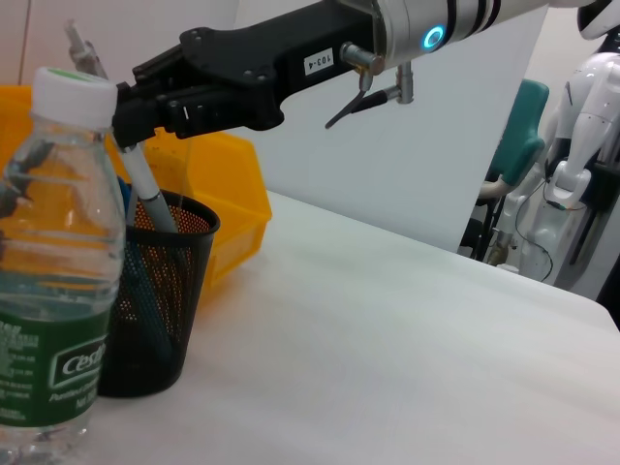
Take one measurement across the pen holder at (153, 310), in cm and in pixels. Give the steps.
True span ≈ 12.5 cm
Edges: (129, 396), (181, 197)
Span in the image = √((181 − 129)² + (396 − 197)²) = 206 px
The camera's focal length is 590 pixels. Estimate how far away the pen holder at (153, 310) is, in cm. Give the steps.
Depth = focal length × true span / span in the image = 590 × 12.5 / 206 = 35.8 cm
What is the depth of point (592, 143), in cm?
176.8
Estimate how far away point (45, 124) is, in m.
0.232
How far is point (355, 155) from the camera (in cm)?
84.5
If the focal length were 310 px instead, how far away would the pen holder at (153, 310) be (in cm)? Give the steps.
Depth = focal length × true span / span in the image = 310 × 12.5 / 206 = 18.8 cm
